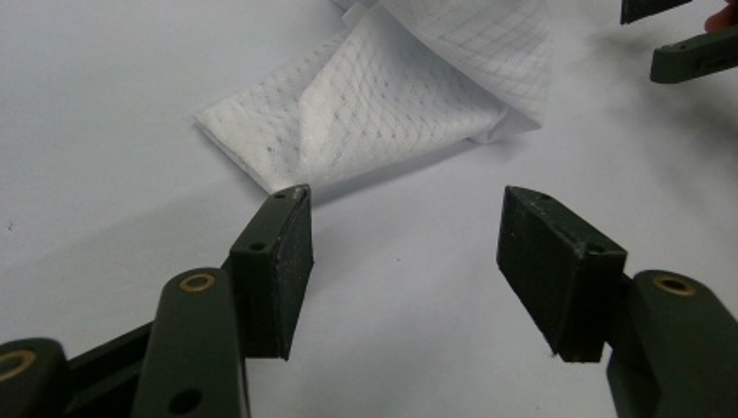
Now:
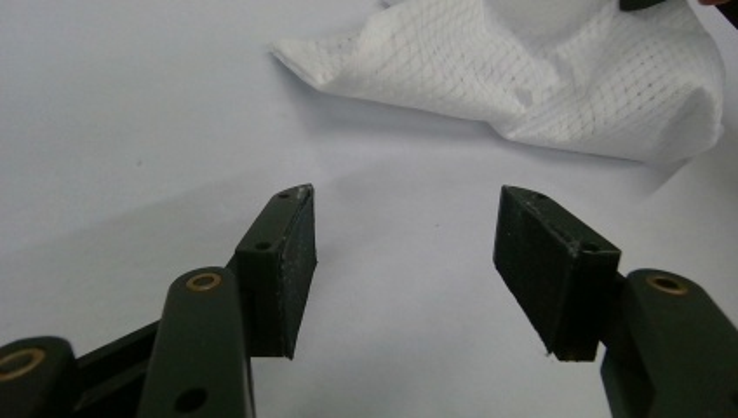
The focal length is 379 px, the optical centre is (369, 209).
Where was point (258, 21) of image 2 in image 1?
[171, 28]
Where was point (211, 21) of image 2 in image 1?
[110, 33]
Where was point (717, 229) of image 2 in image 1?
[712, 221]
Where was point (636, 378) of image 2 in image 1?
on the gripper
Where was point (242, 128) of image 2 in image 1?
[152, 164]
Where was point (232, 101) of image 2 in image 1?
[138, 132]
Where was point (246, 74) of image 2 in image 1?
[156, 95]
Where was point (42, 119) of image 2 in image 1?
out of view
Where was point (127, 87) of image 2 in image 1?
out of view
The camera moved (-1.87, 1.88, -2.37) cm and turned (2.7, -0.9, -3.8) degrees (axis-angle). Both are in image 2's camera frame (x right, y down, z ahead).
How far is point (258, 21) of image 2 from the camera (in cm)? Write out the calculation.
In image 1: (171, 28)
Lens distortion: small
Corrected for the turn = (171, 28) rotated by (-2.7, 0.9, 3.8) degrees = (194, 39)
Parallax in x = 194 - 258 = -64 px
Pixels from centre = 194 - 369 = -175 px
Depth = (focal length × move right - pixels from centre × move ahead) / parallax = (379 × (-1.87) - (-175) × (-2.37)) / (-64) = (-708.73 - 414.75) / (-64) = -1123.48 / (-64) = 17.6 cm
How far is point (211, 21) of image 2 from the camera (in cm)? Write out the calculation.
In image 1: (110, 33)
Lens distortion: small
Corrected for the turn = (110, 33) rotated by (-2.7, 0.9, 3.8) degrees = (135, 40)
Parallax in x = 135 - 211 = -76 px
Pixels from centre = 135 - 369 = -234 px
Depth = (focal length × move right - pixels from centre × move ahead) / parallax = (379 × (-1.87) - (-234) × (-2.37)) / (-76) = (-708.73 - 554.58) / (-76) = -1263.31 / (-76) = 16.6 cm
